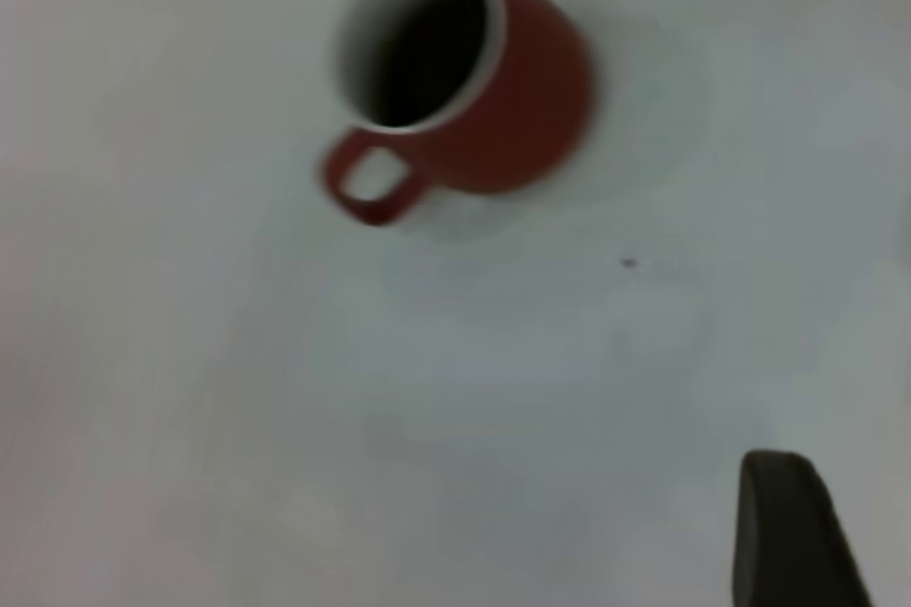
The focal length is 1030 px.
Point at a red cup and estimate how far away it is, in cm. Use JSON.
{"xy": [514, 120], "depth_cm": 43.0}
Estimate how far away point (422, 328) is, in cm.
49.8
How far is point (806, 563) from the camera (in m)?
0.096
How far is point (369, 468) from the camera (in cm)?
49.3
